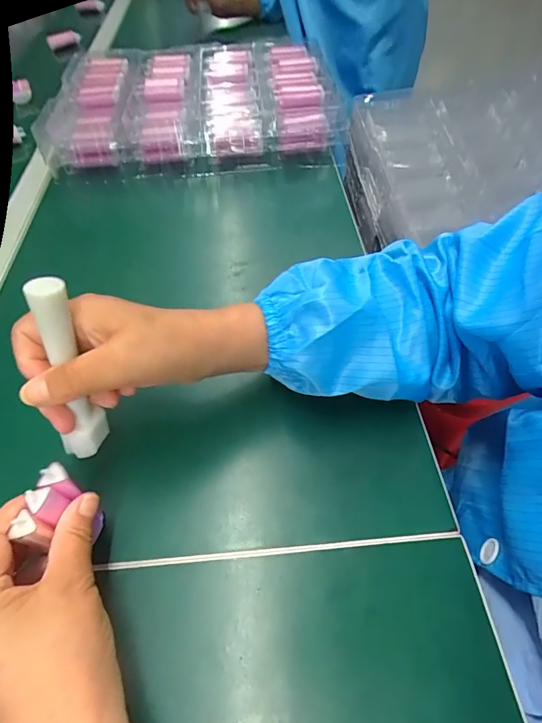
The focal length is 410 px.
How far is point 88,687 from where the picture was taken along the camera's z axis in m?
0.188

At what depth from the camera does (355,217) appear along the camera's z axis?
0.597m

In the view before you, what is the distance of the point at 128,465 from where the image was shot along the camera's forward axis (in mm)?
338

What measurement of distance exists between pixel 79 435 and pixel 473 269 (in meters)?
0.292

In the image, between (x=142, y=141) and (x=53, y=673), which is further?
(x=142, y=141)

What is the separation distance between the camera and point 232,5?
0.971 metres

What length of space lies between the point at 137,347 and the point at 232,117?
0.458 metres

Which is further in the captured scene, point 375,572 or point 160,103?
point 160,103

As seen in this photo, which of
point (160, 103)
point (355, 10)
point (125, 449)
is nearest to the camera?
point (125, 449)

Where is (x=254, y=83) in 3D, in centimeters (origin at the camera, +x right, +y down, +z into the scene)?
(-2.5, -42.8, 63.1)

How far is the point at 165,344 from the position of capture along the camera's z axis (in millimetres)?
243

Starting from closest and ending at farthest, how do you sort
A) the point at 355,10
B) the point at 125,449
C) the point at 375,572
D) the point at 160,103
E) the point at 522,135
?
the point at 375,572 → the point at 125,449 → the point at 522,135 → the point at 160,103 → the point at 355,10

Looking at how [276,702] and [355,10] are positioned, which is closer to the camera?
[276,702]

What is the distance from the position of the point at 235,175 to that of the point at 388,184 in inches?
8.22

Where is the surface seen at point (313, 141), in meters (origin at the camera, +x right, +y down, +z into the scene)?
(0.058, -0.300, 0.560)

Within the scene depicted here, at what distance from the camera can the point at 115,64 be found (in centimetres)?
68.3

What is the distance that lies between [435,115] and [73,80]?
1.821 ft

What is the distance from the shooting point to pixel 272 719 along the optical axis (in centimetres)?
22.5

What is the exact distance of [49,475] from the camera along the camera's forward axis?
24.5 centimetres

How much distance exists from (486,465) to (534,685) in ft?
0.495

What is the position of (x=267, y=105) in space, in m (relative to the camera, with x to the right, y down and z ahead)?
(-0.004, -0.358, 0.573)

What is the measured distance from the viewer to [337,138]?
56.1cm

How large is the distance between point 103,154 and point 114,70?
0.231 meters
